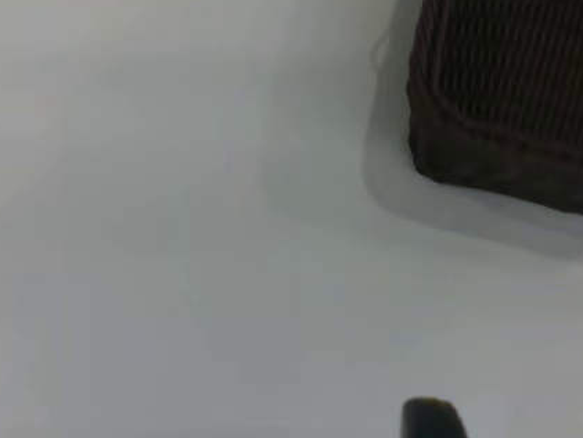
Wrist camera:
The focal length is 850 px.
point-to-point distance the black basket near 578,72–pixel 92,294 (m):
0.338
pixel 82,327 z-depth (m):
0.470
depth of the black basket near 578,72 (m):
0.557
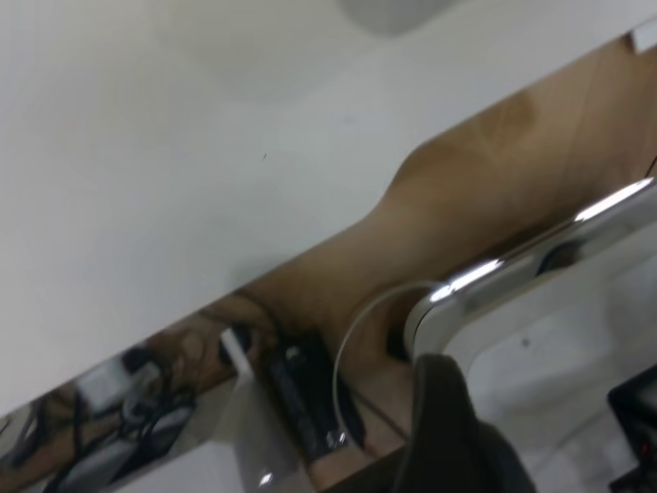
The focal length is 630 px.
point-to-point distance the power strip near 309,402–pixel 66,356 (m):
0.847
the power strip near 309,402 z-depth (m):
1.197
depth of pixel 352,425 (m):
1.207
